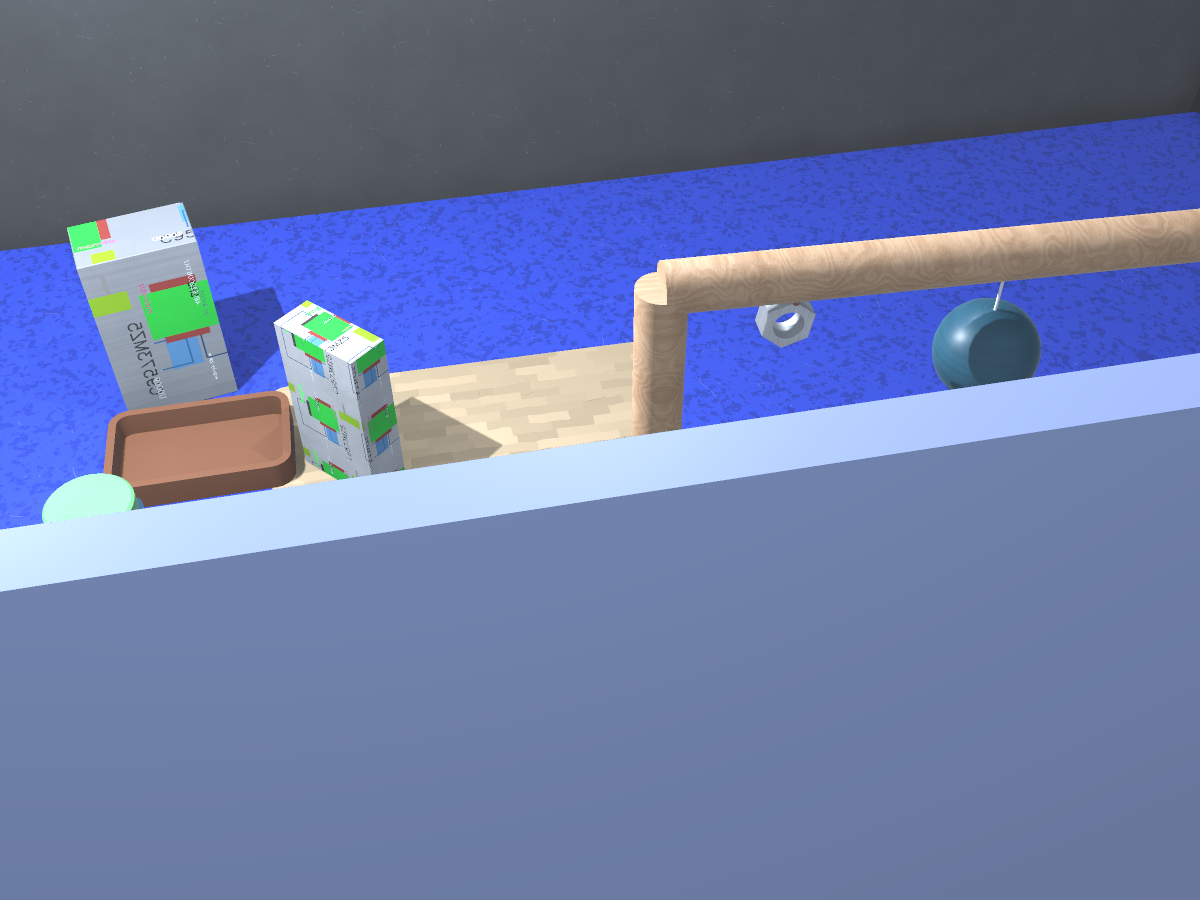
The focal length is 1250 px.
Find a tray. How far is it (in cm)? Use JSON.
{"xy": [203, 447], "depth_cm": 112.3}
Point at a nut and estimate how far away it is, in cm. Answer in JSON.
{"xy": [788, 328], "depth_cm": 65.3}
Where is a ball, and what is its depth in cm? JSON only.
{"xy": [985, 344], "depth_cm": 65.0}
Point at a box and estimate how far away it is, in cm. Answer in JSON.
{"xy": [339, 393], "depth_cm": 100.4}
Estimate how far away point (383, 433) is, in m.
1.040
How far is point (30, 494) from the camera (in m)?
1.086
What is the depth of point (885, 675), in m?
0.384
